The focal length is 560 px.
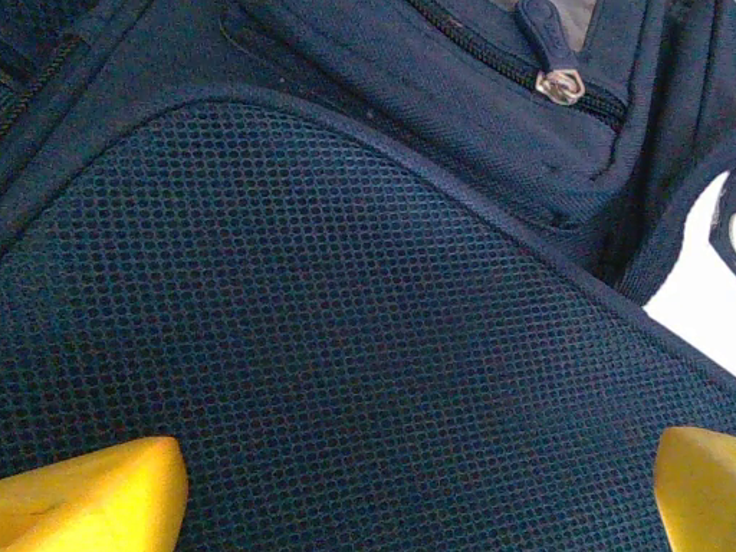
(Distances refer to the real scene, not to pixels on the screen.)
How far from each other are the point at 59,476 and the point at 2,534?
0.035 ft

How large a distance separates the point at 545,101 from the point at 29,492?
14.2 cm

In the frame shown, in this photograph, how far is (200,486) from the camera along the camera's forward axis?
10.2 centimetres

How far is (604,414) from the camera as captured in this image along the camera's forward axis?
0.131 m

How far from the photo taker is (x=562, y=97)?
0.154m

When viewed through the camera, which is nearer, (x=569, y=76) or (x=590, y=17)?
(x=569, y=76)

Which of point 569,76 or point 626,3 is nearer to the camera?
point 569,76

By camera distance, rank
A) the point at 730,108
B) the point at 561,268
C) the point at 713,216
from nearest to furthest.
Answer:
the point at 561,268, the point at 713,216, the point at 730,108

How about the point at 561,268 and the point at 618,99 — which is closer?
the point at 561,268

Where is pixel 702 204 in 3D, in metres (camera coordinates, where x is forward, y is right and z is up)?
(0.157, 0.099, 0.021)

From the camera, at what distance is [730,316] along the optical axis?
0.493ft

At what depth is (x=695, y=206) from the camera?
155 millimetres

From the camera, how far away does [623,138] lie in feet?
0.514

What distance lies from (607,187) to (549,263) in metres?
0.031

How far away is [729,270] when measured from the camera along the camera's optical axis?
0.507ft

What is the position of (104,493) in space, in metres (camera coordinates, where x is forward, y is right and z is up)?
(0.077, -0.035, -0.029)

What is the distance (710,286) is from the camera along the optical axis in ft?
0.491

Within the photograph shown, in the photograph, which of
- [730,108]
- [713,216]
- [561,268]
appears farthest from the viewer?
[730,108]

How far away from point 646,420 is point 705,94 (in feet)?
0.379

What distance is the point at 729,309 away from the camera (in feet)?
0.495

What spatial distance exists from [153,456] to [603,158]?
0.435 ft

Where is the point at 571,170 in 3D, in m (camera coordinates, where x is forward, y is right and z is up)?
(0.146, 0.055, 0.028)

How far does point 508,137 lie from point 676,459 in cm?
8.8
